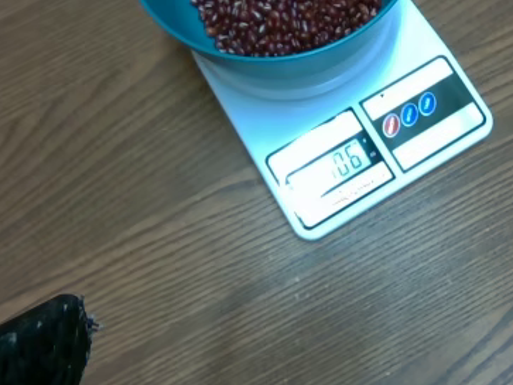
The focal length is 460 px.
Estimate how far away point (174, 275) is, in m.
0.309
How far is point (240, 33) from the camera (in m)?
0.297
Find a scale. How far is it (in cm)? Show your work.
Position in the image: (346, 136)
Edge pixels: (249, 151), (439, 37)
Apparent size = sqrt((439 - 249)^2 + (151 - 37)^2) = 222 px
Physical size: about 15.2 cm
Distance from the camera = focal length * physical size / apparent size = 460 * 15.2 / 222 = 31.5 cm
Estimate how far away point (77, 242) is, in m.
0.319
